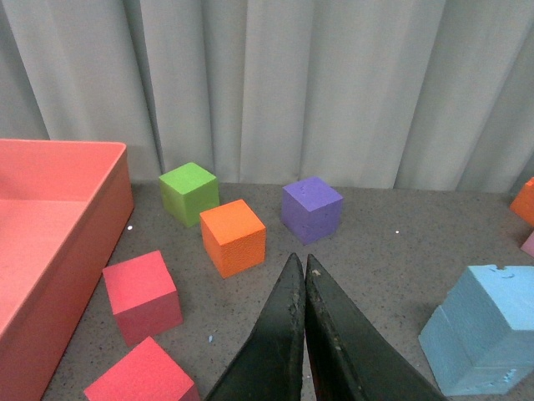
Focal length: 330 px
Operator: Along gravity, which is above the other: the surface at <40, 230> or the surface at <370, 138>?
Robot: the surface at <370, 138>
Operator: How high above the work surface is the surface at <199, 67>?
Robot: 0.201 meters
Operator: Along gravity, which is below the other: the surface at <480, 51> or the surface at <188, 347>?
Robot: the surface at <188, 347>
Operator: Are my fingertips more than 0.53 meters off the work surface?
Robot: nope
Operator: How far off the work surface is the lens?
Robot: 0.321 meters
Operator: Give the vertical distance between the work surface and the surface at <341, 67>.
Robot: 0.206 meters
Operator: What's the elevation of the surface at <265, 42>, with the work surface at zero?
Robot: 0.238 meters
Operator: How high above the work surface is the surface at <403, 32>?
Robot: 0.259 meters
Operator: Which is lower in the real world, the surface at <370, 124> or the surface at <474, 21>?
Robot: the surface at <370, 124>
